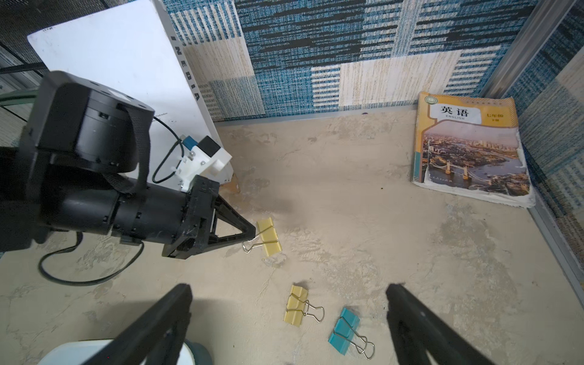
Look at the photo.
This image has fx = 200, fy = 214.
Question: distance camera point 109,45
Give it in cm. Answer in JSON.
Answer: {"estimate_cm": 28.2}

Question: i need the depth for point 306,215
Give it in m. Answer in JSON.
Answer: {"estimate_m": 0.418}

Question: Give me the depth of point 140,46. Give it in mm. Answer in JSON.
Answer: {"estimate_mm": 286}

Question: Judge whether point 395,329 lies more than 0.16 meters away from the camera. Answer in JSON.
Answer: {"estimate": false}

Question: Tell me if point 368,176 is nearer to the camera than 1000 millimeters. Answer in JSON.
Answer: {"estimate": true}

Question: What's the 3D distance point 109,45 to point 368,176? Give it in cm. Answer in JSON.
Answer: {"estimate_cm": 47.7}

